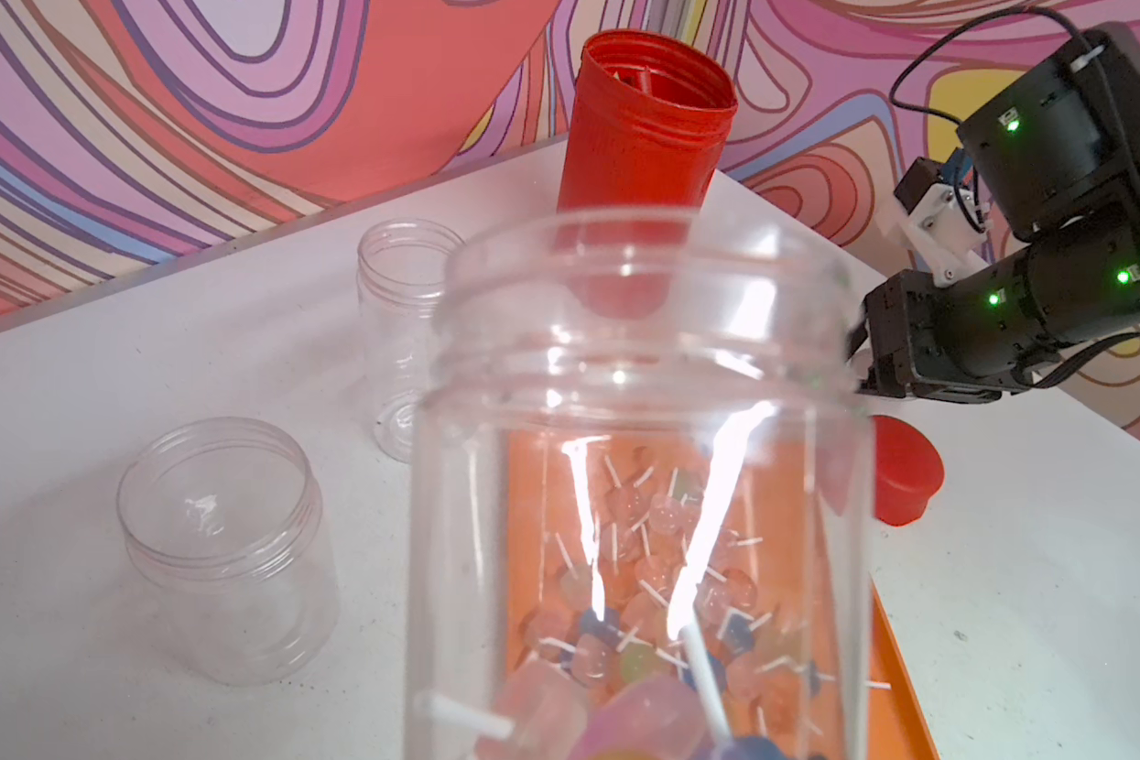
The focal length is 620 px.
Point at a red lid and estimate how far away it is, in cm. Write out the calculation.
Location: (908, 461)
Edge pixels: (909, 424), (910, 522)
Apparent span = √((910 − 909)² + (522 − 424)²) = 98 px
Physical span ≈ 6.7 cm
Depth = focal length × physical span / apparent span = 620 × 6.7 / 98 = 42.4 cm
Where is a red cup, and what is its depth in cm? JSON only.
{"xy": [652, 121], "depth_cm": 37.8}
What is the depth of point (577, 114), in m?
0.409
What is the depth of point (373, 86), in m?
0.493
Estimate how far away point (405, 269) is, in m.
0.292
